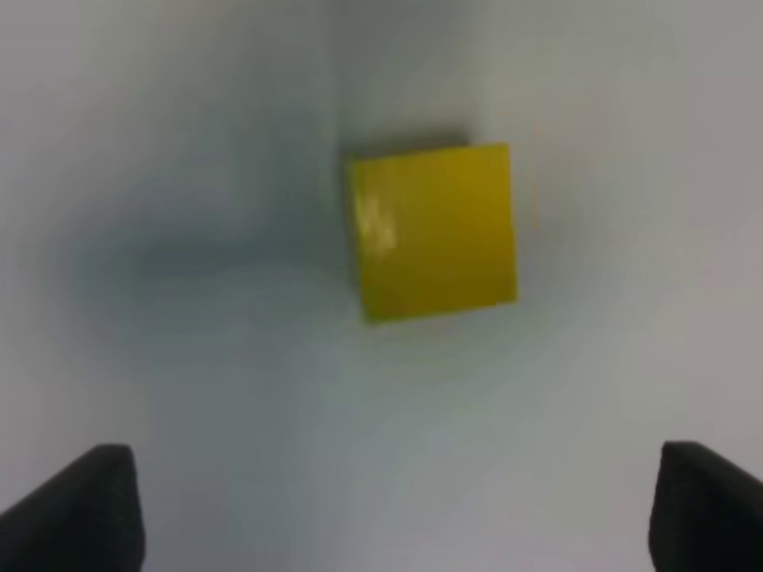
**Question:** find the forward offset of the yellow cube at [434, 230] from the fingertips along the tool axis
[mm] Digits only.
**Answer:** 67

